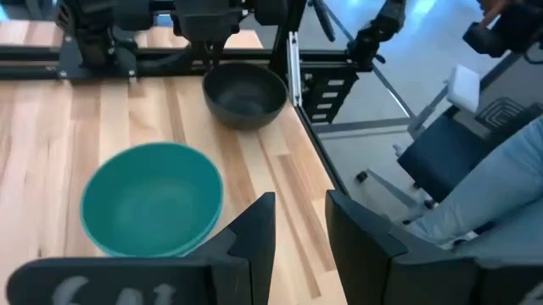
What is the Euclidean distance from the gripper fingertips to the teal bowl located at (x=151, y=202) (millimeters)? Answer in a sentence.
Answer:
The teal bowl lies roughly 319 millimeters from the fingertips.
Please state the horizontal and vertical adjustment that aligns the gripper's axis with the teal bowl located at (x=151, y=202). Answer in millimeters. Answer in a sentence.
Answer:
Aligning the claw with the teal bowl located at (x=151, y=202) in the gripper frame takes 178 millimeters left and 132 millimeters down.
